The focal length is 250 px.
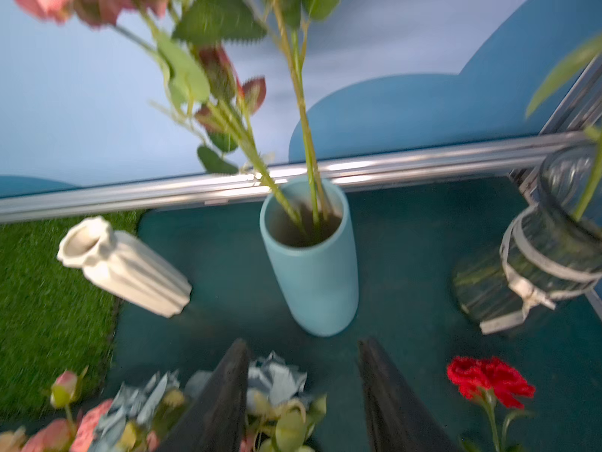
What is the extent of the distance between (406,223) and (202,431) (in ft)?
1.38

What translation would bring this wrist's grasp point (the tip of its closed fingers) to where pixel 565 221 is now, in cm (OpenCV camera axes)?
(19.4, -4.9, 8.9)

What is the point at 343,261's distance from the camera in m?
0.22

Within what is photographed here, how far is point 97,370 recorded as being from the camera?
36.3 cm

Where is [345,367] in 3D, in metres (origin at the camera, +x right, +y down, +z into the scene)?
(0.058, 0.169, 0.336)

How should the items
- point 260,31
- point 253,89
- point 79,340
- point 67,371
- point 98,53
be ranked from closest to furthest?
point 260,31 < point 253,89 < point 98,53 < point 67,371 < point 79,340

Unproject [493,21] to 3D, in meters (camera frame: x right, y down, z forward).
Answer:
(0.214, -0.212, 0.271)

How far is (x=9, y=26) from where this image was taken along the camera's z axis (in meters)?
0.28

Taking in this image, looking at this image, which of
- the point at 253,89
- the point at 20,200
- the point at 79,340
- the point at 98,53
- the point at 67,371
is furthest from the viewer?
the point at 20,200

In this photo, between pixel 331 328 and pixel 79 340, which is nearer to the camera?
pixel 331 328

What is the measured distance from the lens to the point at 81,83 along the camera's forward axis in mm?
323

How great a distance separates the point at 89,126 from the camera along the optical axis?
0.37 m

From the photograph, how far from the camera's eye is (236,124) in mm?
167

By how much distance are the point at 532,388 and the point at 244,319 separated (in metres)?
0.34

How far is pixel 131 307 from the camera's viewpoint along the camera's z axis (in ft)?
1.35

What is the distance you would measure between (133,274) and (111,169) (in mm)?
249

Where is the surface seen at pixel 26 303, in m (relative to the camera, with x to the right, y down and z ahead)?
(-0.463, 0.120, 0.430)

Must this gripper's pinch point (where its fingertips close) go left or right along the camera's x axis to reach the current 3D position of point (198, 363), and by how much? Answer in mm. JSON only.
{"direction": "left", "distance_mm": 143}

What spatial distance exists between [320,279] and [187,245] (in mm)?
330

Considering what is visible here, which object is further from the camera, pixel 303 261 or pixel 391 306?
pixel 391 306

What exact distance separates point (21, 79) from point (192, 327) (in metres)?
0.39

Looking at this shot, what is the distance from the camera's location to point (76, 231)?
10.80 inches

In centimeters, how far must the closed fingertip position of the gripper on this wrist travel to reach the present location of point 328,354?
27.5

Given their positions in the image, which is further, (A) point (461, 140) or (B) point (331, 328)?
(A) point (461, 140)

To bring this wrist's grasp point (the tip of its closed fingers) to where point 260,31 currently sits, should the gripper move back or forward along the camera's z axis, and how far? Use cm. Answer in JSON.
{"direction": "forward", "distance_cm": 3.5}

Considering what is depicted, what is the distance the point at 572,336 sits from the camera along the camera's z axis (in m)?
0.32

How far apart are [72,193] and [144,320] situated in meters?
0.26
